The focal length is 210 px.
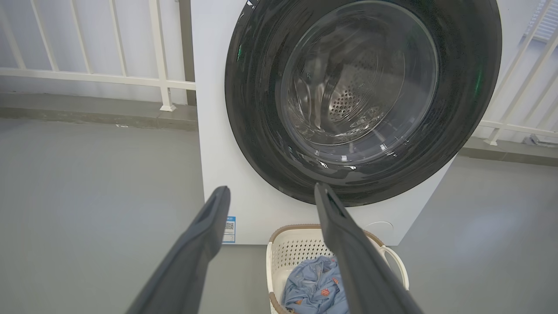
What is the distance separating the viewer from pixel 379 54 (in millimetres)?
392

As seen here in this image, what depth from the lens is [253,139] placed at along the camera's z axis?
39.8 centimetres

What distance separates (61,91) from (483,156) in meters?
2.591

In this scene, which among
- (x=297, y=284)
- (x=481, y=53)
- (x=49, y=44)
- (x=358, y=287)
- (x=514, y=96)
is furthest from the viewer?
(x=514, y=96)

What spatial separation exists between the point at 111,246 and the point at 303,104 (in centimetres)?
61.4

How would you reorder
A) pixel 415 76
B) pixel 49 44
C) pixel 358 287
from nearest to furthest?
pixel 358 287 → pixel 415 76 → pixel 49 44

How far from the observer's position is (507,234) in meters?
0.781

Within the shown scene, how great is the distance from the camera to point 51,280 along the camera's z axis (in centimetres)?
46.2

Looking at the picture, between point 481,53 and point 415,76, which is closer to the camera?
point 481,53

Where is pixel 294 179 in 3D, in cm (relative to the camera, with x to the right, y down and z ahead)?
(3.4, 5.6, 44.9)

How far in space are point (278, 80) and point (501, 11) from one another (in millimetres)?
402

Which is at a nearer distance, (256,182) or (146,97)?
(256,182)

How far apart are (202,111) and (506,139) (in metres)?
2.064

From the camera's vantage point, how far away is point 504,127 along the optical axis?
1.382 metres

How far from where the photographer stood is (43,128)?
1016 millimetres

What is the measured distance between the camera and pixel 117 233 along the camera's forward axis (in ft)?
1.943

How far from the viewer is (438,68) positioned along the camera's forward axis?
14.48 inches

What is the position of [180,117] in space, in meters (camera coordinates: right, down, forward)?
(-0.507, -0.185, 1.116)

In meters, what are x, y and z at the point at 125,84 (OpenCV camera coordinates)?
(-0.839, -0.378, 1.162)

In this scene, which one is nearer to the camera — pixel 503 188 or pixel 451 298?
pixel 451 298

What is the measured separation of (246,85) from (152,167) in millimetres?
709

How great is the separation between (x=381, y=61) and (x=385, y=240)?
50.6 cm

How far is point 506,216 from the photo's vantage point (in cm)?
87.3
